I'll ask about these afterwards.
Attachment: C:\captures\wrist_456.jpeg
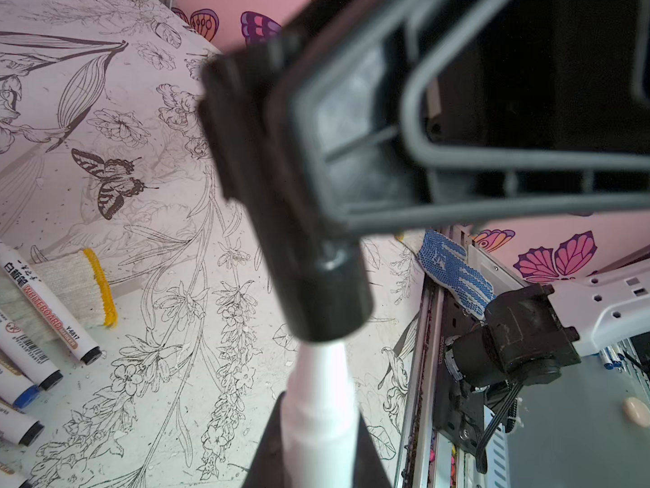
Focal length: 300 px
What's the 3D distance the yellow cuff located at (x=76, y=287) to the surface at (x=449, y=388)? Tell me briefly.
It comes to 41.7 centimeters.

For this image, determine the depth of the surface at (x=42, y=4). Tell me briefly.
The surface at (x=42, y=4) sits about 40.2 centimeters away.

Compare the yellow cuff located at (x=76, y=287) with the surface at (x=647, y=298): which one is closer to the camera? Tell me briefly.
The yellow cuff located at (x=76, y=287) is nearer the lens.

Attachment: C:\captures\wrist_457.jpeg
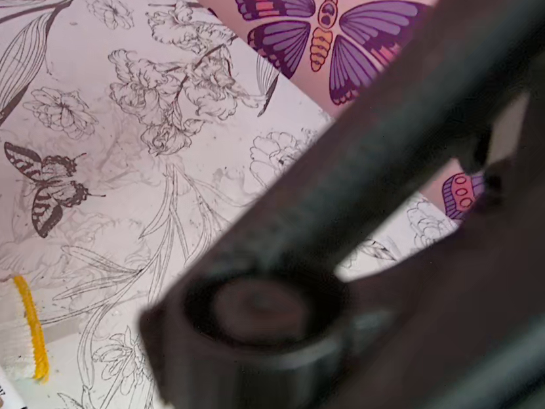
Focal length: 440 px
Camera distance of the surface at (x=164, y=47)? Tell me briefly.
53.3 centimeters.

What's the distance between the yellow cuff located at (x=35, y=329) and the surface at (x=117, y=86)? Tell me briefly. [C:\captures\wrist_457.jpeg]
Straight line: 26.4 centimeters.

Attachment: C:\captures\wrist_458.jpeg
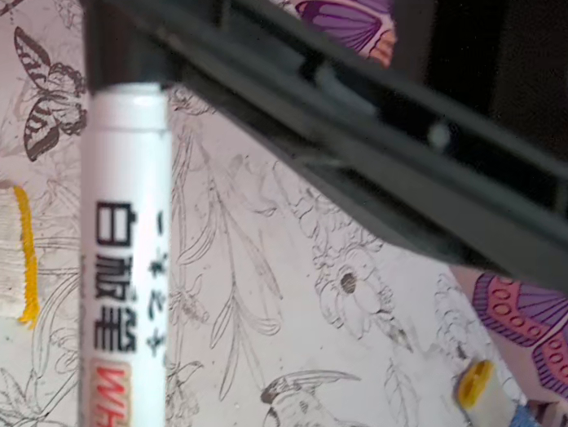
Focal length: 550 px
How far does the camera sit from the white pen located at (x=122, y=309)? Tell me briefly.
The camera is 7.4 centimeters from the white pen located at (x=122, y=309).

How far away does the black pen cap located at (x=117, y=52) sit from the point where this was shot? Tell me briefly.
I'd say 7.0 centimeters.

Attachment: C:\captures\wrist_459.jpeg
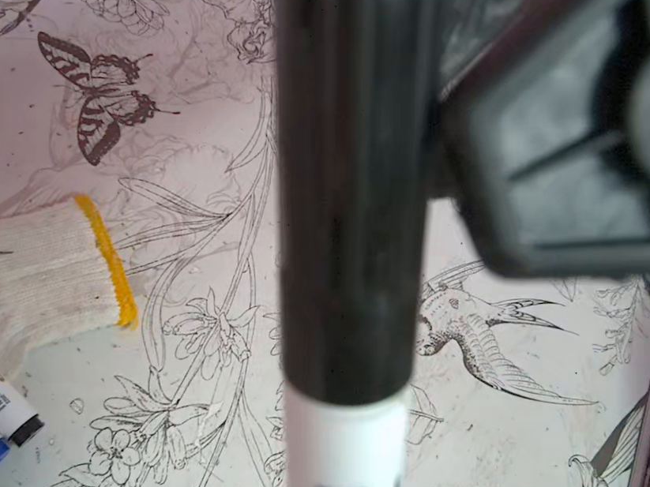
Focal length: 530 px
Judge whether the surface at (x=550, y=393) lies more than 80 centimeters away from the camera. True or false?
False.

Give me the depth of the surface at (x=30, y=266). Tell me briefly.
It's roughly 25.5 centimeters from the lens.

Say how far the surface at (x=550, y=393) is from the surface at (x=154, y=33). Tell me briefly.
35.2 centimeters or so.

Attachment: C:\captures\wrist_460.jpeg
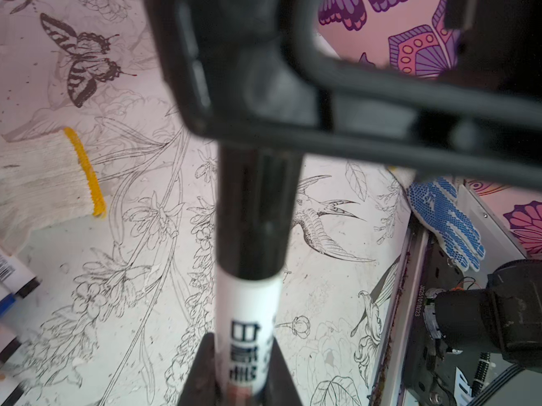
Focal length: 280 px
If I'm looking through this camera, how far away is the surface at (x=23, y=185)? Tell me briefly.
Close to 17.3 centimeters.

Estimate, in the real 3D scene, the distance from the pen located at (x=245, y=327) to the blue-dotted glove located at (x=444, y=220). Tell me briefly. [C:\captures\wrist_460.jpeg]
Approximately 50.3 centimeters.

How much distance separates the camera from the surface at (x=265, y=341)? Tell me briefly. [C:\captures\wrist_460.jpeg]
Roughly 6.1 centimeters from the viewpoint.

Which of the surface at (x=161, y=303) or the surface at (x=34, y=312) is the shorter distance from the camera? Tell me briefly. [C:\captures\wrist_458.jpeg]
It's the surface at (x=161, y=303).

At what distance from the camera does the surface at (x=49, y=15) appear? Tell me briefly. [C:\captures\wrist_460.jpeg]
Somewhere near 22.3 centimeters.

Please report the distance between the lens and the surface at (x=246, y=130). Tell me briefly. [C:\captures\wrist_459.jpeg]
I'd estimate 35.8 centimeters.

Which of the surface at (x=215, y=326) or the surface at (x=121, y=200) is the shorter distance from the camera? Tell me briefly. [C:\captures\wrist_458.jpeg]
The surface at (x=121, y=200) is closer.

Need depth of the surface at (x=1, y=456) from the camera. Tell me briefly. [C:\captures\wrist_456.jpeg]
It's about 18.9 centimeters away.

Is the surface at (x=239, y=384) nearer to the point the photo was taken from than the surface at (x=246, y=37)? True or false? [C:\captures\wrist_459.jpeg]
True.

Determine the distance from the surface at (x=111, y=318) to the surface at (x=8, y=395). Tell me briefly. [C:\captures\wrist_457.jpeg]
It comes to 8.7 centimeters.

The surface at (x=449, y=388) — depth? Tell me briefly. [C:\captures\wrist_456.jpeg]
39.6 centimeters from the camera.

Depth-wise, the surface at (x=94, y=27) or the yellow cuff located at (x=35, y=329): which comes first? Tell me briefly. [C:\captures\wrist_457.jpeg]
Going with the yellow cuff located at (x=35, y=329).

